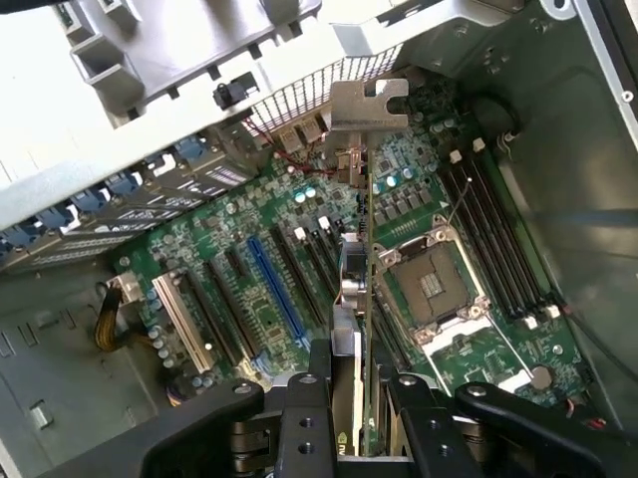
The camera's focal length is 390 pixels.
The open computer case seen at x=558, y=119 — depth? Answer: The distance from the camera to the open computer case seen at x=558, y=119 comes out to 22.3 centimeters.
how much farther is the motherboard seen at x=260, y=300 compared to the gpu seen at x=351, y=289 Answer: The camera's distance to the motherboard seen at x=260, y=300 is greater than its distance to the gpu seen at x=351, y=289 by 17.6 centimeters.
Find the real distance, not the image one, between the gpu seen at x=351, y=289 and the open computer case seen at x=558, y=119. Answer: The gpu seen at x=351, y=289 and the open computer case seen at x=558, y=119 are 17.0 centimeters apart.
Is it the case that point x=445, y=102 lies farther from the camera than point x=190, y=103? (yes/no) Answer: yes
Which object has the greater depth, point x=460, y=374 or point x=545, y=427? Answer: Comparing how far point x=460, y=374 and point x=545, y=427 are from the camera, the farther is point x=460, y=374.
Depth estimate for point x=85, y=333, please. Answer: Point x=85, y=333 sits 27.1 centimeters from the camera.
Where along the depth axis is point x=293, y=125, counting from the camera? Answer: The depth of point x=293, y=125 is 29.6 centimeters.
Estimate the camera's range to point x=536, y=351. Answer: In this image, the depth of point x=536, y=351 is roughly 32.6 centimeters.
